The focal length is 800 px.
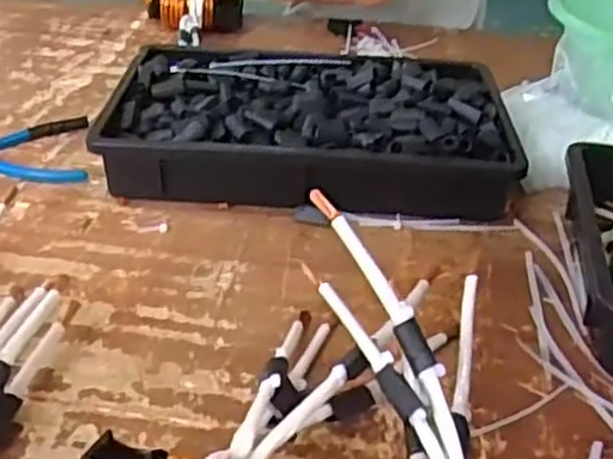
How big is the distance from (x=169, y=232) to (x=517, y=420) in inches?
12.28

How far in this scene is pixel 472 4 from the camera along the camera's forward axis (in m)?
1.18

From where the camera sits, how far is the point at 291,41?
1.05 meters

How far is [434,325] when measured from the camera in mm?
580

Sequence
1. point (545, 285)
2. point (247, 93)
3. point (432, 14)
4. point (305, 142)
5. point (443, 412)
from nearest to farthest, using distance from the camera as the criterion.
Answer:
point (443, 412) < point (545, 285) < point (305, 142) < point (247, 93) < point (432, 14)

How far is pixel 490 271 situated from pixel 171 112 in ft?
1.00

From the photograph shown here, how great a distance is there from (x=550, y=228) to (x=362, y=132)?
18.5 cm

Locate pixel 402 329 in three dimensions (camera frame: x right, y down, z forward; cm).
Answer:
(5.5, 5.7, 46.4)

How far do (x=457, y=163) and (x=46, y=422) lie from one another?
15.07 inches

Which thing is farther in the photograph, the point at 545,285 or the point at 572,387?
the point at 545,285

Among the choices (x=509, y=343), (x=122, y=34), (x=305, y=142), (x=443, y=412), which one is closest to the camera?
(x=443, y=412)

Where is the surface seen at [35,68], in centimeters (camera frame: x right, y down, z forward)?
(-31.6, -18.8, 92.9)

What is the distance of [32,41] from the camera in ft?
3.25

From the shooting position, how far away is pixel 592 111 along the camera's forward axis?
2.610ft

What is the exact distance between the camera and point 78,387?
505mm

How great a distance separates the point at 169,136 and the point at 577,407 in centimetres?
39.0

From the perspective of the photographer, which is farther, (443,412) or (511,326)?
(511,326)

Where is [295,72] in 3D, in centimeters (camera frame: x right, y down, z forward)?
(-1.2, -16.1, 82.1)

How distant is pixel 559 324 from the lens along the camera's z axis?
585 millimetres

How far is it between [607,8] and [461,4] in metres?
0.27

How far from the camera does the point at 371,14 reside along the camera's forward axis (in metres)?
1.17

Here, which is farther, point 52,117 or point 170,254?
point 52,117

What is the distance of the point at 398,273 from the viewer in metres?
0.63
